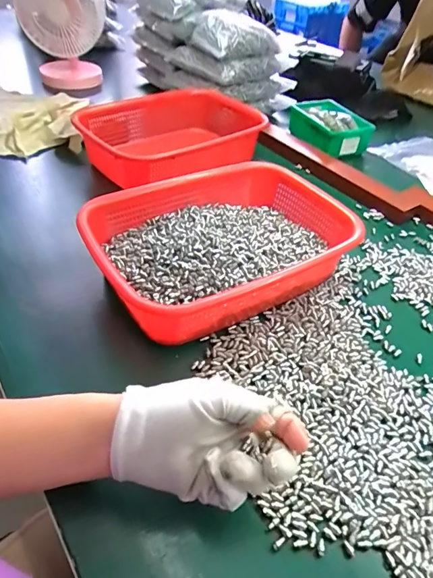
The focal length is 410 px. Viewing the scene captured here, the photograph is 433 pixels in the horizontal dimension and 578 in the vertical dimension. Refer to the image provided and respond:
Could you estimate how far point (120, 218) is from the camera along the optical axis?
479mm

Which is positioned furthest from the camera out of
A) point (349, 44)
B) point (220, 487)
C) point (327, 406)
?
point (349, 44)

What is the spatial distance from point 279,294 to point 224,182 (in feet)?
0.636

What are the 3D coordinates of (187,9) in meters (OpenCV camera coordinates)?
(-0.056, -0.541, 0.790)

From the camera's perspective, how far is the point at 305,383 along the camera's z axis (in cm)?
37.6

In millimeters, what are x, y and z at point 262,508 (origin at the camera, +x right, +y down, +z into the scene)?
(34, 160, 297)

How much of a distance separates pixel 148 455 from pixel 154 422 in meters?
0.022

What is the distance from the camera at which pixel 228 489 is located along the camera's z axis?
0.253 metres

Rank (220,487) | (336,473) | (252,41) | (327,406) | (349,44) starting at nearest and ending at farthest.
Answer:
1. (220,487)
2. (336,473)
3. (327,406)
4. (252,41)
5. (349,44)

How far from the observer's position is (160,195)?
49.6cm

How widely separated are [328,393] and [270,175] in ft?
1.003

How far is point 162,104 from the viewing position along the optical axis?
72.7 cm

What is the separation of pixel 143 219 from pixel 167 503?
0.313 metres

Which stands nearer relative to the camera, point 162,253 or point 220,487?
point 220,487

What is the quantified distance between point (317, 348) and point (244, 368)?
3.17 inches

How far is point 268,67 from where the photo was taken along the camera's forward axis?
818 millimetres

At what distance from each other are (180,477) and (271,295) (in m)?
0.207

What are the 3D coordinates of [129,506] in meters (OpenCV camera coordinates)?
(-0.066, 0.166, 0.311)

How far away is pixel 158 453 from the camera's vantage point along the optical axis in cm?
24.9

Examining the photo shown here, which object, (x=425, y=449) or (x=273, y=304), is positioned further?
(x=273, y=304)

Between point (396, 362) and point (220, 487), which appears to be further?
point (396, 362)

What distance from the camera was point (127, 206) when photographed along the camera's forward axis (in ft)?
1.567

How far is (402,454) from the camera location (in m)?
0.334
